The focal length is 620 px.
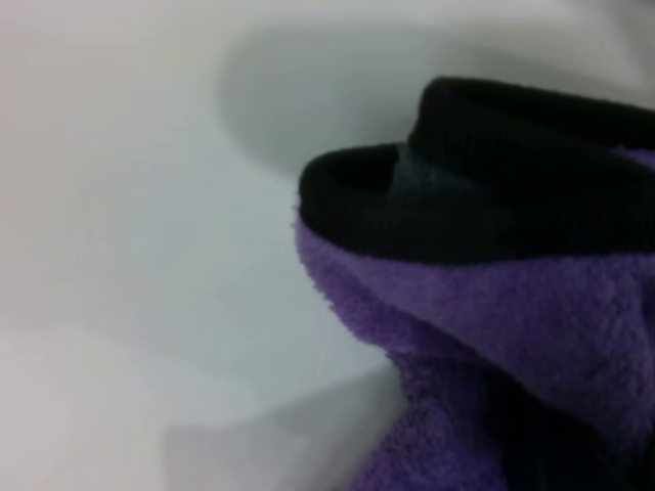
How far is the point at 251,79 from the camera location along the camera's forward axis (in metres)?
0.129

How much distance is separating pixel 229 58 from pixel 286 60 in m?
0.011

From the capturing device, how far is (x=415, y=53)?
128 mm

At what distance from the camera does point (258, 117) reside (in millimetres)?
129

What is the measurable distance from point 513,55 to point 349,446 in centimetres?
9.0

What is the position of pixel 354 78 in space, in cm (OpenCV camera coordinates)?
(0.7, -3.6, 12.9)

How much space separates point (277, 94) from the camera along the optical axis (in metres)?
0.129

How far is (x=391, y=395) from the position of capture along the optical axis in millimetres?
137

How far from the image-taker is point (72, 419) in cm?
13.7

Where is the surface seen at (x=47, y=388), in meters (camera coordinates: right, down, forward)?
(-0.059, 0.030, 0.136)

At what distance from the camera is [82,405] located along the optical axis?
136mm

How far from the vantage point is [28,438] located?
138 millimetres

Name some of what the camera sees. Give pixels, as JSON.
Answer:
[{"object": "rag", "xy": [492, 339]}]
